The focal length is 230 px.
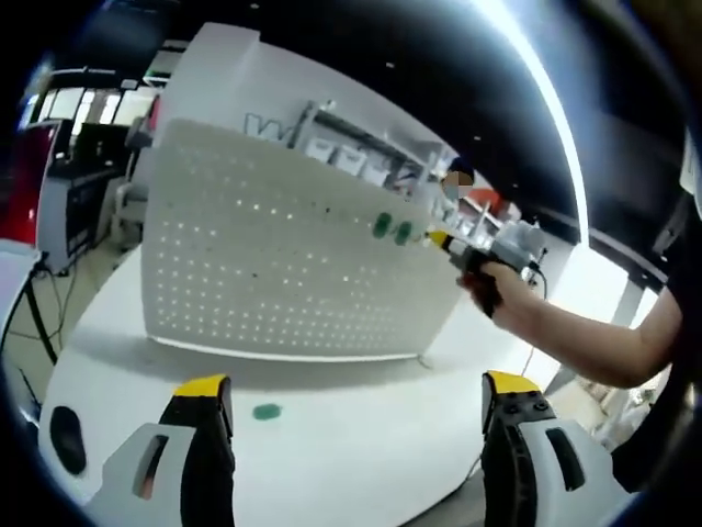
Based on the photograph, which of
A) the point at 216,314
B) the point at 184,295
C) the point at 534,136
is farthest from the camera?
the point at 534,136

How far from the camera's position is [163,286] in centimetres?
27.5

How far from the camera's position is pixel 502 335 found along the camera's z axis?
1176mm

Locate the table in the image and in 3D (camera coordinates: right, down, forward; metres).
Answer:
(351,429), at (-0.005, 0.281, 0.338)

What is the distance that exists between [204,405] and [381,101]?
3.37 meters

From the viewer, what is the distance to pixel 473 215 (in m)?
3.56

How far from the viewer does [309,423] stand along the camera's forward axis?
0.32 metres

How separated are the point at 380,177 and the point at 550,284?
470.1cm

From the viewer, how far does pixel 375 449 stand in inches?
12.21

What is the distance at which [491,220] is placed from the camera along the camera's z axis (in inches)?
144.65

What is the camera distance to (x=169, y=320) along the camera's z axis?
300 mm

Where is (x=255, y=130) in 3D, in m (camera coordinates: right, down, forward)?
(-1.121, -1.563, 2.129)

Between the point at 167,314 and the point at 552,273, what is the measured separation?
6.11 m

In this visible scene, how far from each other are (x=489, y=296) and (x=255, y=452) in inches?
16.43

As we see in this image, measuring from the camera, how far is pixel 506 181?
135.30 inches

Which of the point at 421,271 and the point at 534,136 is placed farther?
the point at 534,136

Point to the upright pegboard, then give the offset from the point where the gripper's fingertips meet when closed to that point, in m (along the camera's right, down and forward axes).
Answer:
[274,264], offset (-0.120, -0.058, 0.221)

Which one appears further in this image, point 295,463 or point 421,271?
point 421,271

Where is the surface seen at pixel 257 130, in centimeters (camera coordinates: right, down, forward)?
(-109.8, -156.5, 214.0)
